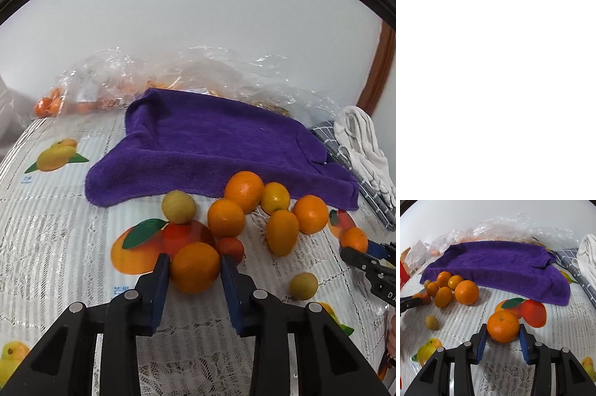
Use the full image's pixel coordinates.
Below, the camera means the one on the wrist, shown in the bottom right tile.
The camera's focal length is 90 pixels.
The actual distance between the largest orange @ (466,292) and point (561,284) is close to 15.5 centimetres.
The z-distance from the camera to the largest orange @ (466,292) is 13.4 centimetres.
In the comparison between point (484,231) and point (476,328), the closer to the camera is point (476,328).
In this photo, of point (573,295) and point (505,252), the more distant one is point (505,252).
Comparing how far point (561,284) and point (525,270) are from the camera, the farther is point (525,270).
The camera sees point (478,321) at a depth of 13.4 centimetres.
